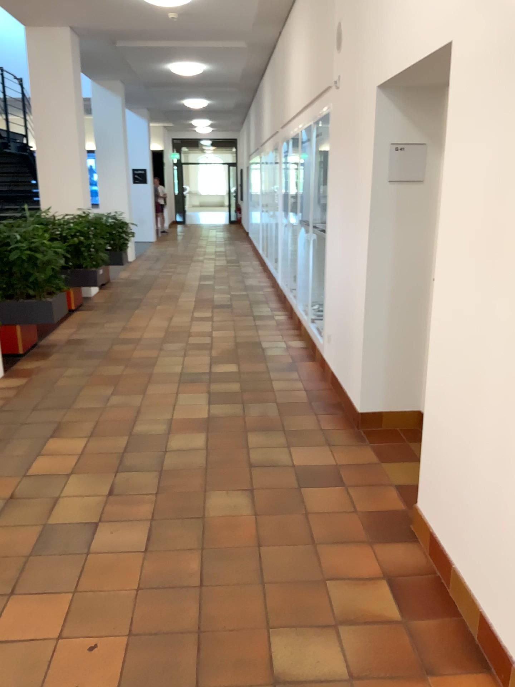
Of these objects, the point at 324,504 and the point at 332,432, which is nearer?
the point at 324,504

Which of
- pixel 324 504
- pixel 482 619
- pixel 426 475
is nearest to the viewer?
pixel 482 619

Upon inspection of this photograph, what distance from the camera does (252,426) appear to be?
3.87 m

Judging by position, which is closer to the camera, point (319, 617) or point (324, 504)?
point (319, 617)

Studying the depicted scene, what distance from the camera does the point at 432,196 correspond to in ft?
11.4

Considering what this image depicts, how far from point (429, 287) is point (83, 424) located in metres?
2.46

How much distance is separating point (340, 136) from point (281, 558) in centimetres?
296

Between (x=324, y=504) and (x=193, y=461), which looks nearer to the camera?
(x=324, y=504)

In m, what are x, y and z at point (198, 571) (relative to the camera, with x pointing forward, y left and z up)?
(2.41, 0.24, -0.99)

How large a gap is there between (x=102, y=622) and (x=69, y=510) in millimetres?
831

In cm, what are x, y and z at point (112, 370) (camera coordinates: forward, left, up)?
(498, 125, -30)

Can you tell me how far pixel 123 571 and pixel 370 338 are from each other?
204cm

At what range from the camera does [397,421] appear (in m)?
3.87

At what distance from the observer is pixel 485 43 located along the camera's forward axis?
1909 millimetres

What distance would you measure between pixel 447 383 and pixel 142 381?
302 cm

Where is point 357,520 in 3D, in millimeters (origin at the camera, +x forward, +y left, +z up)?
(2764, -484, -891)

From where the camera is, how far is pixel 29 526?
272cm

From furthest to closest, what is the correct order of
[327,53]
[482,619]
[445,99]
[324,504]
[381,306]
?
[327,53] → [381,306] → [445,99] → [324,504] → [482,619]

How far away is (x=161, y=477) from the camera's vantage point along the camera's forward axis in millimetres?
3186

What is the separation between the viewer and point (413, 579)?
234 centimetres

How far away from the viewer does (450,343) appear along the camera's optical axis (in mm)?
2195

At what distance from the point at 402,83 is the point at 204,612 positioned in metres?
2.81

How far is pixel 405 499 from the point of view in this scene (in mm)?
2939
